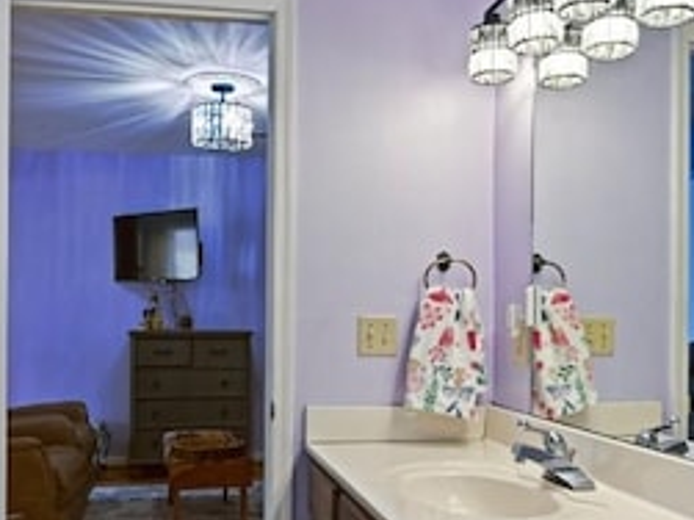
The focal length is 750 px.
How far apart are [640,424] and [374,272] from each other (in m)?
0.88

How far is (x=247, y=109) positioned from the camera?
4249 millimetres

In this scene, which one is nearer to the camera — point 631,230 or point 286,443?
point 631,230

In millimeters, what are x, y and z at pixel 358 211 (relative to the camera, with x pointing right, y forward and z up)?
(28, 2208, 129)

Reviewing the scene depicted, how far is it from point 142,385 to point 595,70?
14.0 feet

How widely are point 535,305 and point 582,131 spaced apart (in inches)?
17.8

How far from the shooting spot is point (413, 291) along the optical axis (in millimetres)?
2224

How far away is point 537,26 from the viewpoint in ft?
6.56

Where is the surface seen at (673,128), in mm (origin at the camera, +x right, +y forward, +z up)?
(680, 1630, 265)

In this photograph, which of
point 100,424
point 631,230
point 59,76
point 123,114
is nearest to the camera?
point 631,230

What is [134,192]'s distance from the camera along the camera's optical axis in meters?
5.82

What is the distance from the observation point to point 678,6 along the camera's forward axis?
160 cm

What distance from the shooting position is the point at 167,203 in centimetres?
585

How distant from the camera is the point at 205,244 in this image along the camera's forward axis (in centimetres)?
591

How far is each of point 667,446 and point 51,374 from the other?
5.05 meters

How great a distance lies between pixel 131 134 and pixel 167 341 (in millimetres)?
1468

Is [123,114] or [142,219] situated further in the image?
[142,219]

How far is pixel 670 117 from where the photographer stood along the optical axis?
164cm

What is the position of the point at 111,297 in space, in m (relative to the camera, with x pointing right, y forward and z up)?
(-1.82, 5.75, -0.31)

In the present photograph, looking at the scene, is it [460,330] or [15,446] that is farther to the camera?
[15,446]

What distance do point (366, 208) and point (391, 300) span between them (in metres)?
0.28

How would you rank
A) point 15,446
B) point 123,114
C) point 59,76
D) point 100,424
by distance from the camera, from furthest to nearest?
point 100,424 → point 123,114 → point 59,76 → point 15,446

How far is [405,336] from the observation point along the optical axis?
2204mm
